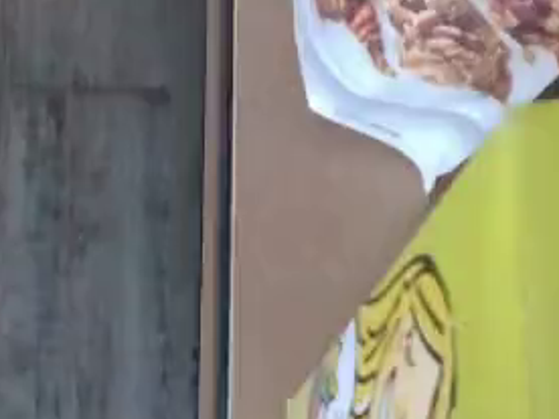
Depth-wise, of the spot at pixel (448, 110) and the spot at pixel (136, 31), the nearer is the spot at pixel (448, 110).
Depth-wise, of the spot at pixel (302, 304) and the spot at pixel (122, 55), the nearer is the spot at pixel (302, 304).
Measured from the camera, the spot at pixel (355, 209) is 28.5 centimeters away.
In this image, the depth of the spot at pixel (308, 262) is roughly 27.9 centimeters.
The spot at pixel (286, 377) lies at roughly 26.9 centimeters from the camera.
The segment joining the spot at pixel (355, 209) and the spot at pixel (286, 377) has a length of 4.3 centimeters.
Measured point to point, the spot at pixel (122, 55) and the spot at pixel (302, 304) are 85.3 centimeters apart.
